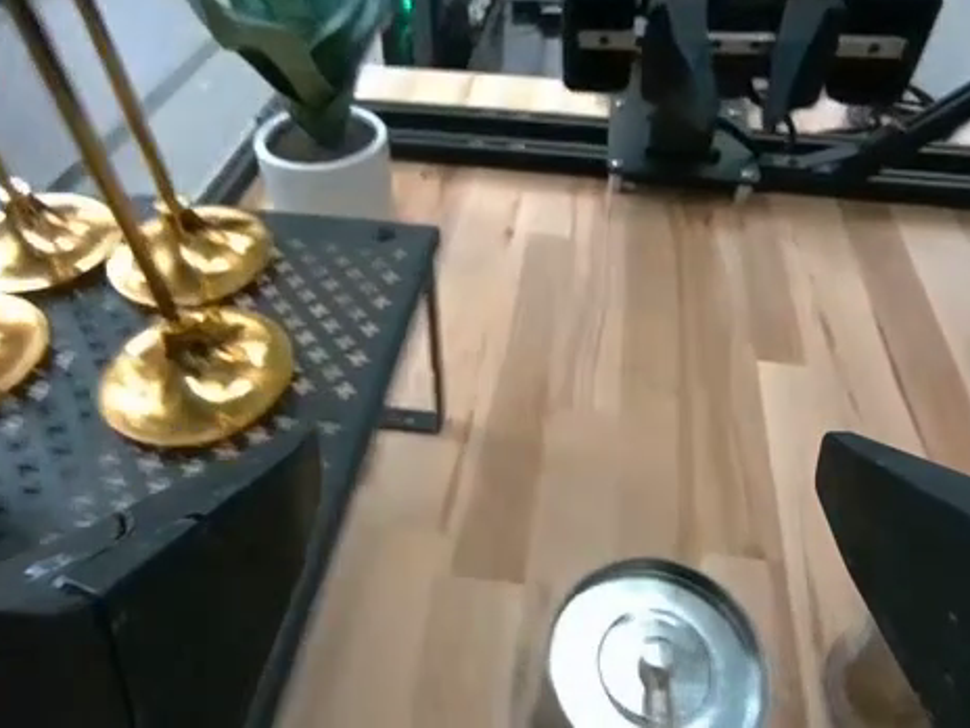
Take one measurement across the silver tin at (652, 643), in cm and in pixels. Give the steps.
Actual size ≈ 7.2 cm
Edge pixels: (548, 643), (757, 643)
Apparent size = 757 - 548 = 209 px
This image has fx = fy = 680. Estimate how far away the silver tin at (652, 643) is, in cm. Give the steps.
Depth = focal length * actual size / apparent size = 680 * 7.2 / 209 = 23.4 cm
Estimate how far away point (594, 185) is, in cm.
58.0
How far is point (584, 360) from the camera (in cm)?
44.3
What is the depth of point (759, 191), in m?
0.576
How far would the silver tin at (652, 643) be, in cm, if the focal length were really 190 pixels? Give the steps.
Depth = focal length * actual size / apparent size = 190 * 7.2 / 209 = 6.5 cm
